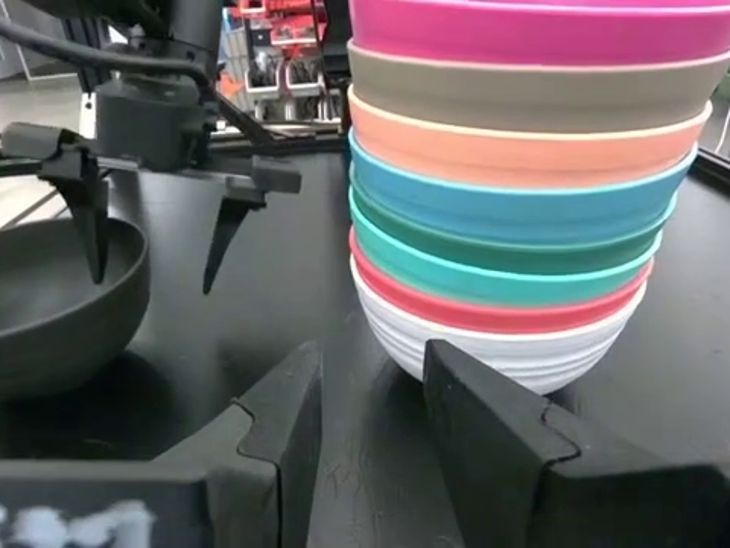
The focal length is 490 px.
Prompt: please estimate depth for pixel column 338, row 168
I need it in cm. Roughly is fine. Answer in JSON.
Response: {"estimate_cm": 68}

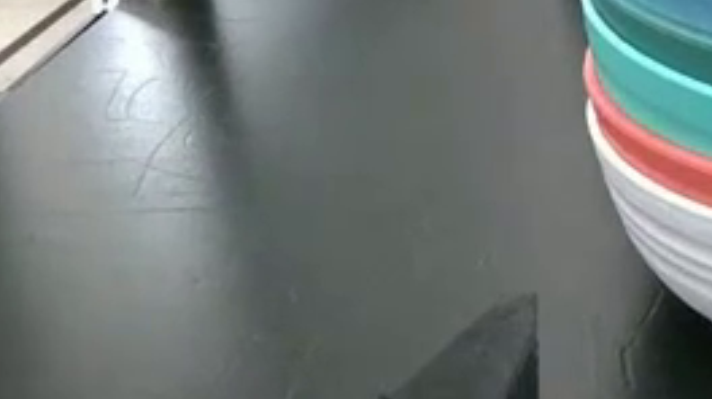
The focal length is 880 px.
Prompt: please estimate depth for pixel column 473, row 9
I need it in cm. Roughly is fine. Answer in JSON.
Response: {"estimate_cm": 57}

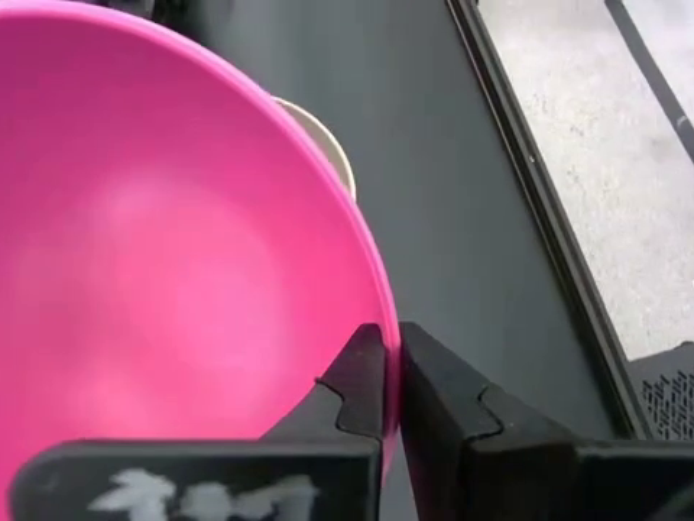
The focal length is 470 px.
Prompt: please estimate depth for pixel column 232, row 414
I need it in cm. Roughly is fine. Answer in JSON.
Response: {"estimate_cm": 14}

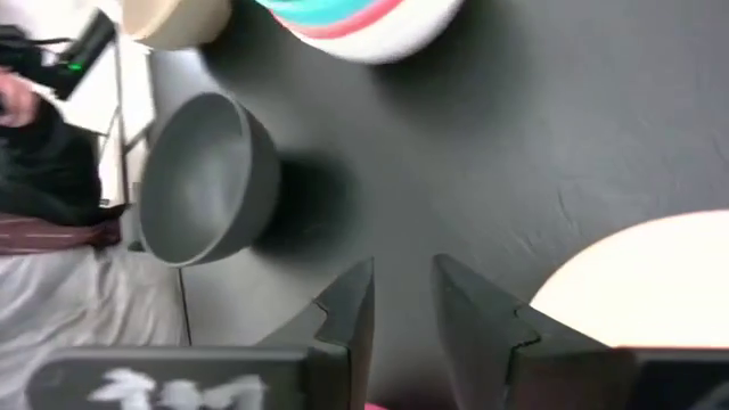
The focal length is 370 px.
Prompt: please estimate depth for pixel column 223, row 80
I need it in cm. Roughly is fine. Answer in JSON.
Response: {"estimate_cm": 45}

